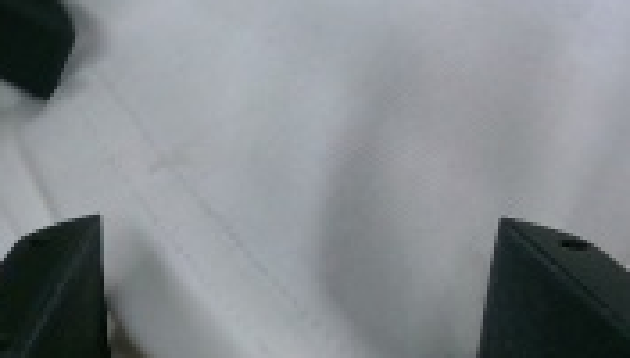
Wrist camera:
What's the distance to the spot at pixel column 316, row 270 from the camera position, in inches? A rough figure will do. About 4in.
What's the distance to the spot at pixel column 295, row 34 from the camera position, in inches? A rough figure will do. About 5in.
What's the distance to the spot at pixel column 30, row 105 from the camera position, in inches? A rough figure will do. About 5in.
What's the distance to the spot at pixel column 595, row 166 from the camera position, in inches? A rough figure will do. About 4in.
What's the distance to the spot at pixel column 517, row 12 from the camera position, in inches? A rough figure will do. About 4in.
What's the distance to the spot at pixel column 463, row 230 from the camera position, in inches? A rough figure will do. About 4in.
